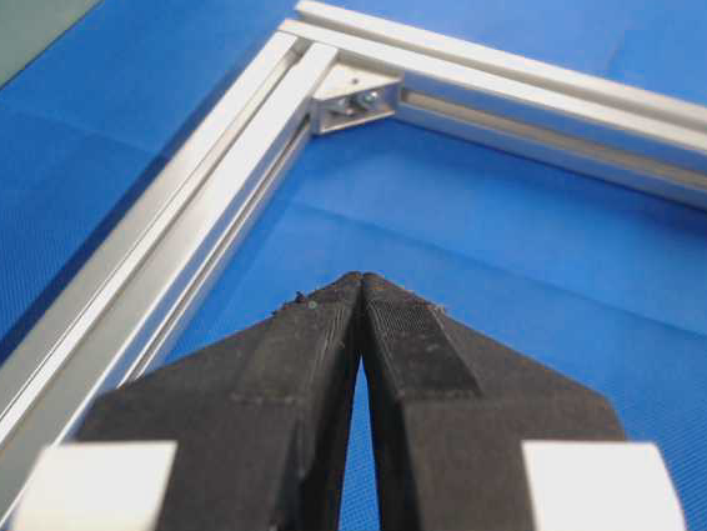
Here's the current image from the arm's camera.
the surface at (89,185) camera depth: 30.5 cm.
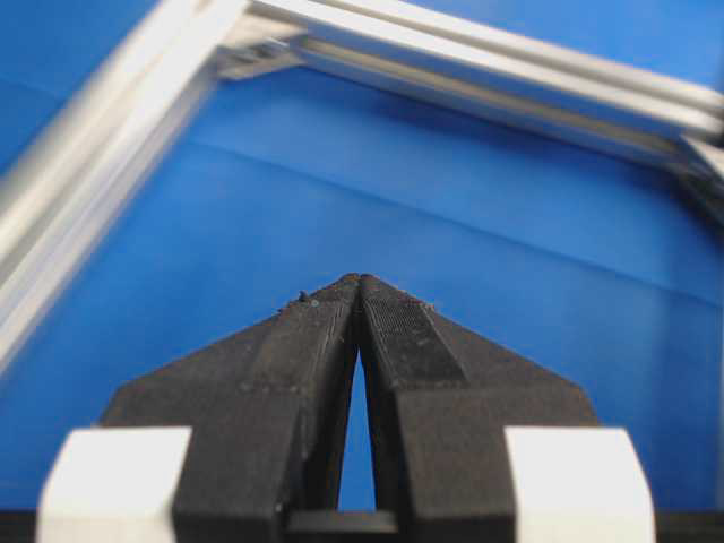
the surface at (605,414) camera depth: 23.5 cm.
